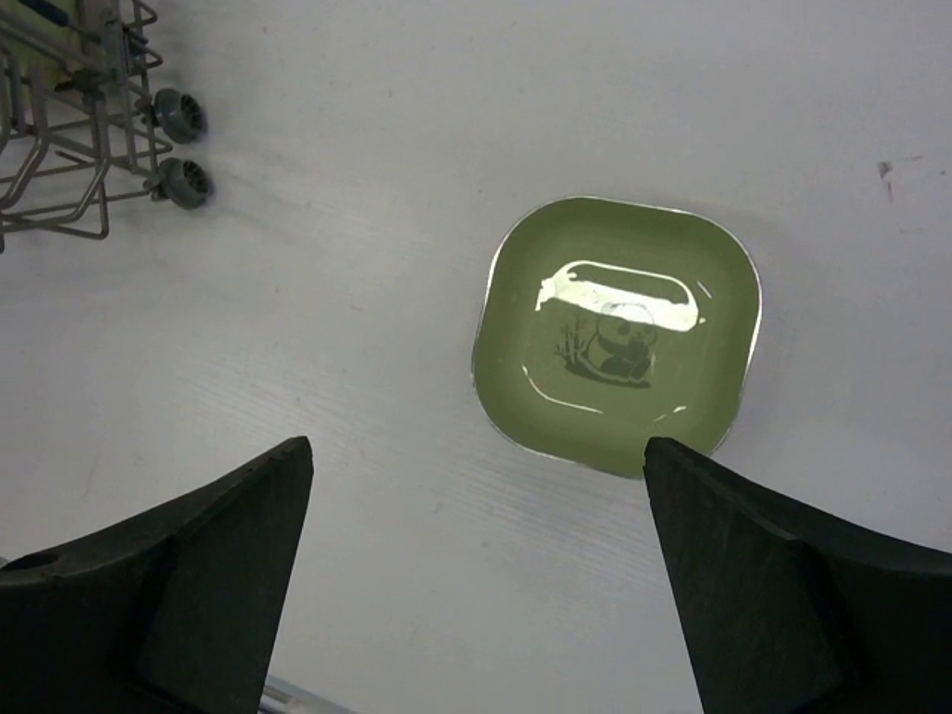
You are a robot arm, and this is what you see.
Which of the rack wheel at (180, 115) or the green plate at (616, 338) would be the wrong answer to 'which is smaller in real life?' the green plate
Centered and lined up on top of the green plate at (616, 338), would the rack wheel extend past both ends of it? no
